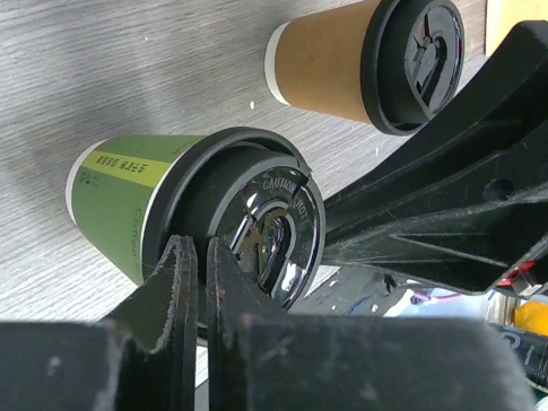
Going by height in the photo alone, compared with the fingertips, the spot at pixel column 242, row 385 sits lower.
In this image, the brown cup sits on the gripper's right.
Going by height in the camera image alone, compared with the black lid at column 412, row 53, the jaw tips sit lower.
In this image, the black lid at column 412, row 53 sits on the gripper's right.
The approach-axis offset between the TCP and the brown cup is 12.9 centimetres.
